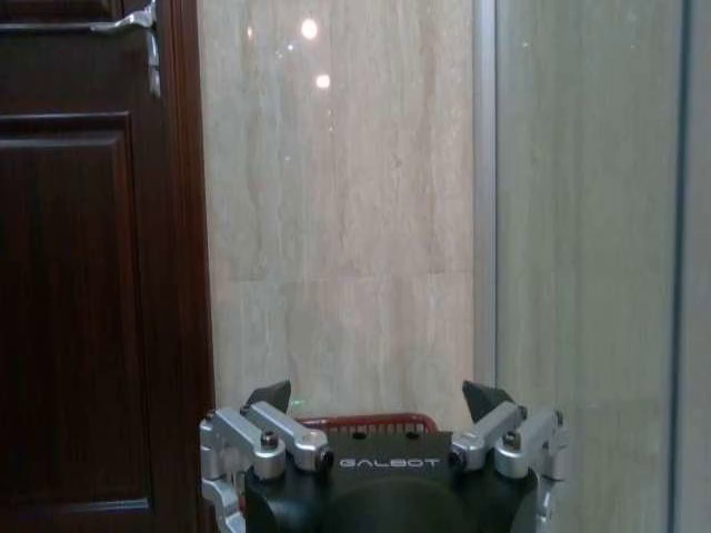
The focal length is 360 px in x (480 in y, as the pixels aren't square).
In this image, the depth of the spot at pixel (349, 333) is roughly sixty-eight centimetres.
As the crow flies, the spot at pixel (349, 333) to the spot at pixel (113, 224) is fifty-three centimetres.
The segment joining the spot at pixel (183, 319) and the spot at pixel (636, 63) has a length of seventy centimetres.
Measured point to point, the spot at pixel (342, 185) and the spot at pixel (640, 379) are forty-eight centimetres apart.
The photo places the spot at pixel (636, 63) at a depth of thirty-five centimetres.
